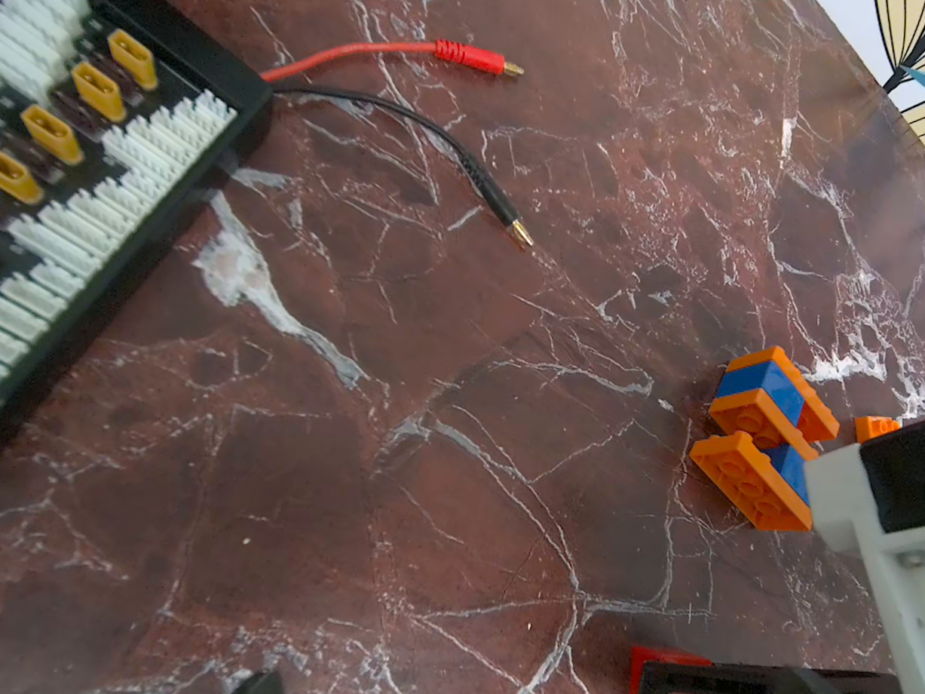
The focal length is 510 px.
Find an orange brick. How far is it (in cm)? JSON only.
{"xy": [733, 464], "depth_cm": 26.0}
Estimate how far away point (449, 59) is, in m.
0.23
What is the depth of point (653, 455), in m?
0.26
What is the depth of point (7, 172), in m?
0.14
